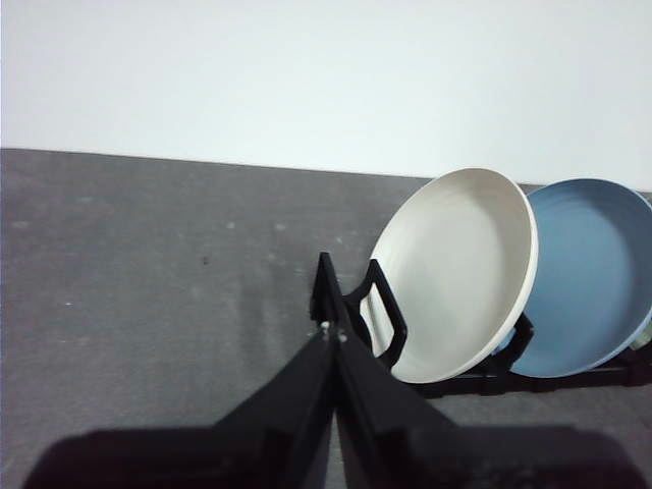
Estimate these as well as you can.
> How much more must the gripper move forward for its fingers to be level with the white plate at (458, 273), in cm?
Roughly 27.3 cm.
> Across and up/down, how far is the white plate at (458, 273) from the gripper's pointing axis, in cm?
Right: 11.5 cm and down: 10.1 cm.
